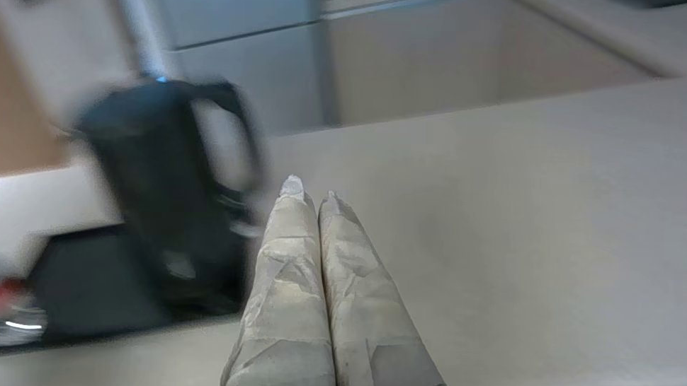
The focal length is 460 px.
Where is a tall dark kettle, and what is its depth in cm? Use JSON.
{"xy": [185, 213], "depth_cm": 50.6}
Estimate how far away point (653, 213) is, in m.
0.547
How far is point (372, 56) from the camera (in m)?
1.799
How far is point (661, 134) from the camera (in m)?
0.659
